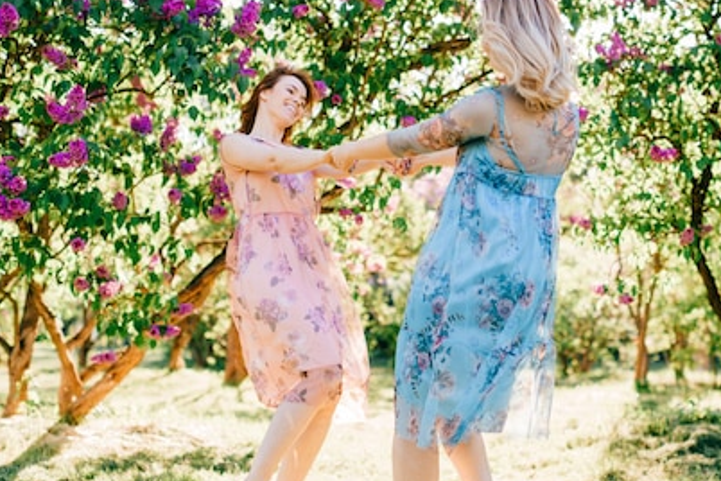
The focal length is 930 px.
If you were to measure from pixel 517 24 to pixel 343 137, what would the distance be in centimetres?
279

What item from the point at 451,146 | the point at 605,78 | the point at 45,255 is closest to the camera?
the point at 451,146

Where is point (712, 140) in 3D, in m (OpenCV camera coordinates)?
(2.54, -0.72, 6.54)

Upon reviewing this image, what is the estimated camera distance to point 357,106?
617 centimetres

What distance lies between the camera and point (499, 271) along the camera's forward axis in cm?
320

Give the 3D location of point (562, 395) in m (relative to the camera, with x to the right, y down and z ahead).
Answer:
(2.76, 2.12, 12.62)

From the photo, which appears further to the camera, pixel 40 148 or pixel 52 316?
pixel 52 316

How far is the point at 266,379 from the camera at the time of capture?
4.03 meters

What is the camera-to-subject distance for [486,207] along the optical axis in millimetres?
3245

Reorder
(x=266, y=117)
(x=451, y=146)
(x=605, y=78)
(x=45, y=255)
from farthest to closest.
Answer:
(x=605, y=78) > (x=45, y=255) > (x=266, y=117) > (x=451, y=146)

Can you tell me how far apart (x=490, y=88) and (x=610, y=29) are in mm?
3353

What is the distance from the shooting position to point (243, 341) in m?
4.15

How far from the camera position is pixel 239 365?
1499 centimetres

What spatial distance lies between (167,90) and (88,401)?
254cm

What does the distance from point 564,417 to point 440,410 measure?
609 cm

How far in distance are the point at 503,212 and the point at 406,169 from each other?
606mm

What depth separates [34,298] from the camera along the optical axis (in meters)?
7.09

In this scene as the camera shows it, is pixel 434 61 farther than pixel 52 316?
No

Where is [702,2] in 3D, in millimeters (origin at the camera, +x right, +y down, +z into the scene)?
(2402, -1672, 6379)

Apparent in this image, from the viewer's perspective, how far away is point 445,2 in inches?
223

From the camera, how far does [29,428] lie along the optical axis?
274 inches

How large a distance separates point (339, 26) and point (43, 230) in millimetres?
2520
